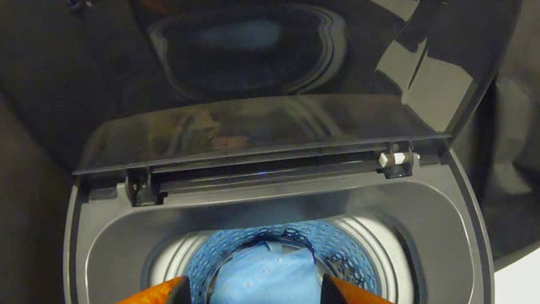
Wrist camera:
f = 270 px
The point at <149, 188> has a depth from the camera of 7.8 inches.
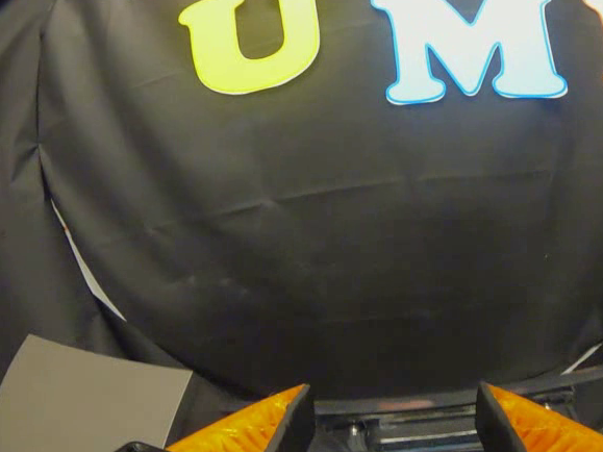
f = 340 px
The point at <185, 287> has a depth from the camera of 35.2 inches.
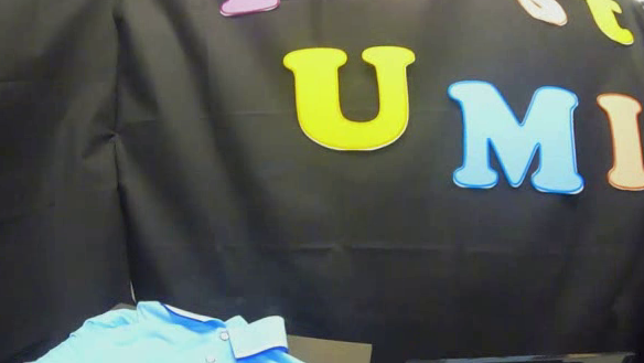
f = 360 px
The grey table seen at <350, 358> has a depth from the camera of 14.2 inches.
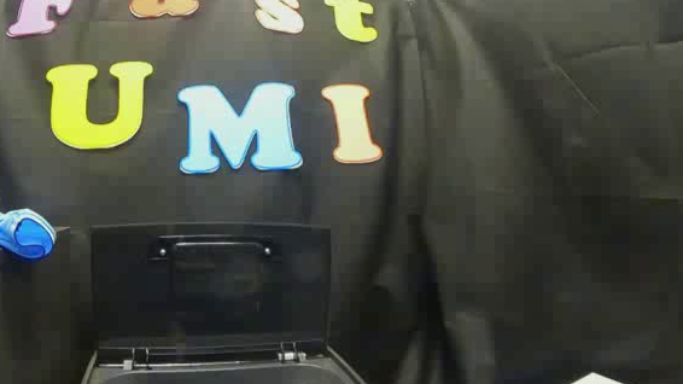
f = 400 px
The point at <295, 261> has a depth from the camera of 22.0 inches.
